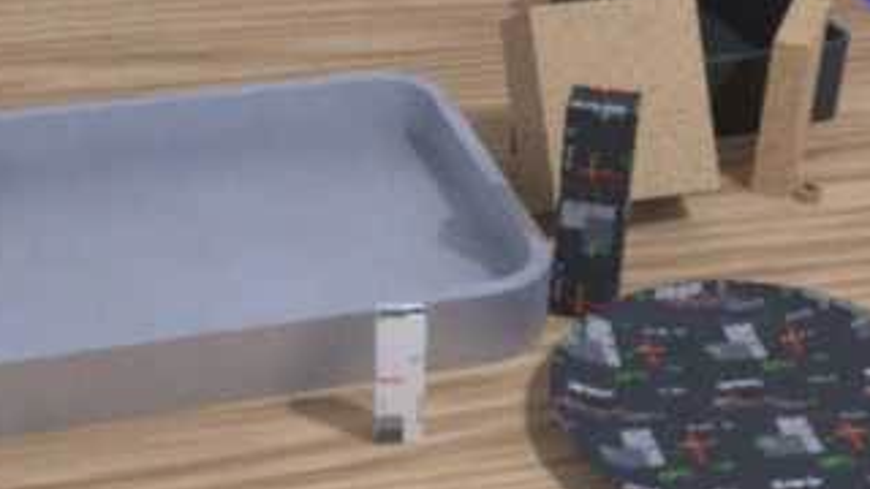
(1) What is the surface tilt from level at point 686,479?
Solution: about 0 deg
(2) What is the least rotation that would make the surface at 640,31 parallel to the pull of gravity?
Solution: about 33 deg
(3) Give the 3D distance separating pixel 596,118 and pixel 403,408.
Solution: about 15.0 centimeters
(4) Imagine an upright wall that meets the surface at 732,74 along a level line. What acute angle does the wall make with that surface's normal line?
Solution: about 89 deg
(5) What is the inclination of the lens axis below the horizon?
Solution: about 32 deg
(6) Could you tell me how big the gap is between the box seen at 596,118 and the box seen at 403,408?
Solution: about 10.6 centimeters
